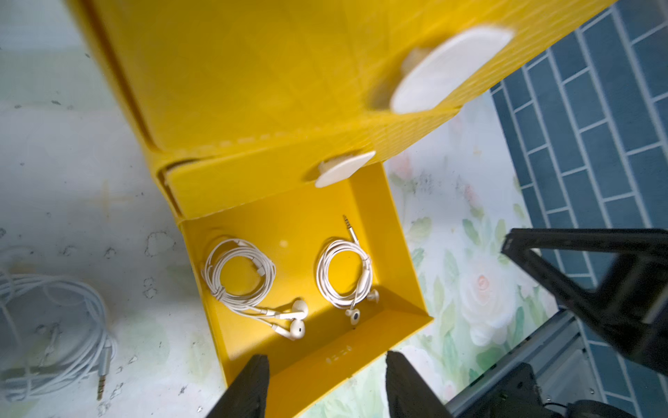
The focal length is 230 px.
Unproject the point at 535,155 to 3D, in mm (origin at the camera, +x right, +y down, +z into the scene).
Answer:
(450, -138, 501)

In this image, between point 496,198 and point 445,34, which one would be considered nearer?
point 445,34

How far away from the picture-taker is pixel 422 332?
0.30m

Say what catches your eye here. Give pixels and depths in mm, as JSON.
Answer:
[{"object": "pulled-out yellow plastic drawer", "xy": [397, 253], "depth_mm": 241}]

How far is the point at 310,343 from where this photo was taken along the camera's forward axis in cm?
23.1

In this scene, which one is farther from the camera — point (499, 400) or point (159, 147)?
point (499, 400)

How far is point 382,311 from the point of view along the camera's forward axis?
0.27 metres

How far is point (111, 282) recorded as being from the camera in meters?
0.18

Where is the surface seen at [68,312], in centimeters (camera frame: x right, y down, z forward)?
(-18.3, 5.8, 16.4)

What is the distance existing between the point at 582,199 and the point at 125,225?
2.322 feet

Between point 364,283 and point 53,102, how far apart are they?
0.31 meters

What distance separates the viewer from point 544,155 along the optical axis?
1.599 feet

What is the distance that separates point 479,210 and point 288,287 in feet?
1.17

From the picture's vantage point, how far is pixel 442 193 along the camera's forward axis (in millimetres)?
365

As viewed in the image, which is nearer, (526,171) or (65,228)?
(65,228)

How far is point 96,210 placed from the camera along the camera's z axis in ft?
0.59

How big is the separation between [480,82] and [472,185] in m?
0.33

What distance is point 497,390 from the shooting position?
0.33 meters
